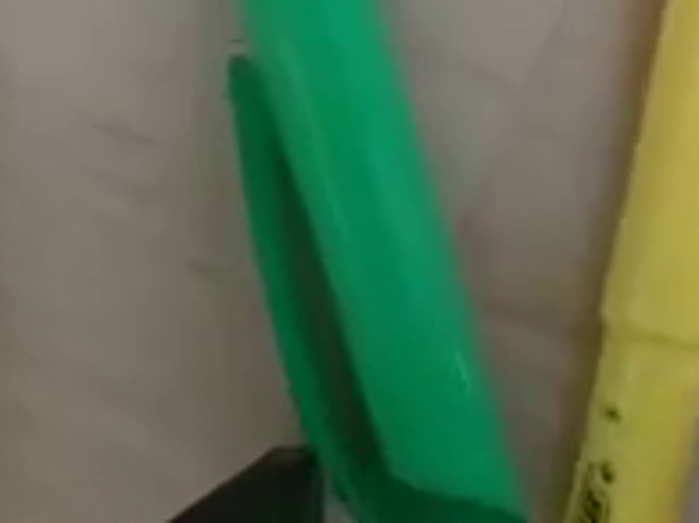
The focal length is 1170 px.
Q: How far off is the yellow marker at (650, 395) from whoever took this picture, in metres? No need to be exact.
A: 0.11 m
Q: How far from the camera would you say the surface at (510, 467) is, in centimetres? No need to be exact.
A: 11 cm
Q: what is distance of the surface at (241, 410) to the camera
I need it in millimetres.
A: 108 mm
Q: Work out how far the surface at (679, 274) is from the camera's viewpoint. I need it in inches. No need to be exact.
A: 4 in
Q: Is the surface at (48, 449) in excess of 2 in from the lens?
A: yep
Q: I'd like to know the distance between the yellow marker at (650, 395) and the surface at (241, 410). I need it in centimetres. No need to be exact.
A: 4 cm
